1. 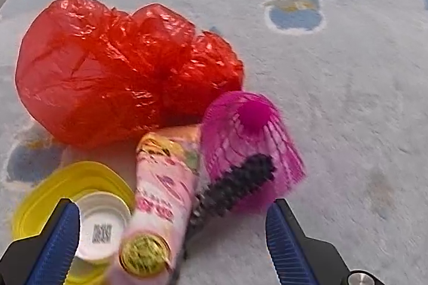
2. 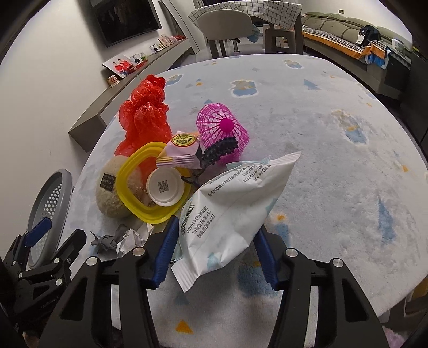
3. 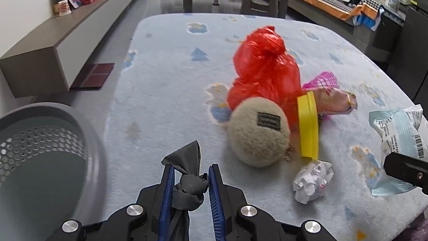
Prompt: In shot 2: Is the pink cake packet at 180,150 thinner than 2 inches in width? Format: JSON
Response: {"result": true}

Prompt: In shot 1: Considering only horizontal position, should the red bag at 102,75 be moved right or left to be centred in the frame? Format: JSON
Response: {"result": "right"}

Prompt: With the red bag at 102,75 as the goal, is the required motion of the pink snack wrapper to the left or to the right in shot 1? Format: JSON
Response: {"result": "left"}

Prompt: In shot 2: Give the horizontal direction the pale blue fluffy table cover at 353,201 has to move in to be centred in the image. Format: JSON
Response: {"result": "left"}

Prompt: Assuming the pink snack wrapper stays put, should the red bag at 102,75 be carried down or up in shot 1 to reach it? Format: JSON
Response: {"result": "down"}

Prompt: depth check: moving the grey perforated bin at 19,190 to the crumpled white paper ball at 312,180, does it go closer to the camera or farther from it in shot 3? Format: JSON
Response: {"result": "closer"}

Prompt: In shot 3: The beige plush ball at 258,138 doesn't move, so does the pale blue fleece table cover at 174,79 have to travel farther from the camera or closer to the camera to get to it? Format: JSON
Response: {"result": "closer"}

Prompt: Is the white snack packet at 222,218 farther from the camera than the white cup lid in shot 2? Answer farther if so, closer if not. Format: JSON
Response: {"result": "closer"}

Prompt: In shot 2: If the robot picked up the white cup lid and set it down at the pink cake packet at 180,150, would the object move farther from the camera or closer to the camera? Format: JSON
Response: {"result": "closer"}

